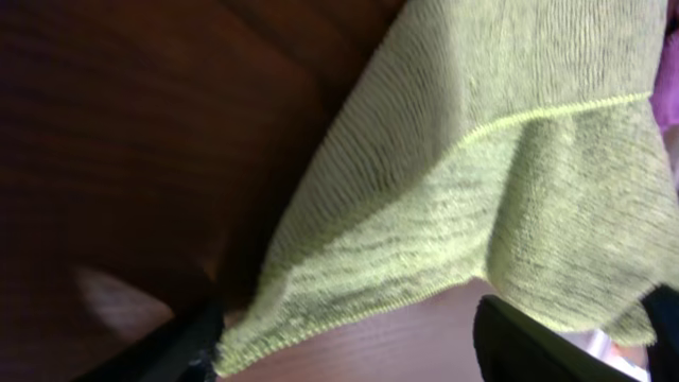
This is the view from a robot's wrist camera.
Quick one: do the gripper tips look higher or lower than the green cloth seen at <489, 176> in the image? Lower
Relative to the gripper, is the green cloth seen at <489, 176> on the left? No
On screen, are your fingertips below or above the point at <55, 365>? Above
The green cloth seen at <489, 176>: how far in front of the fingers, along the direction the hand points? 8 centimeters
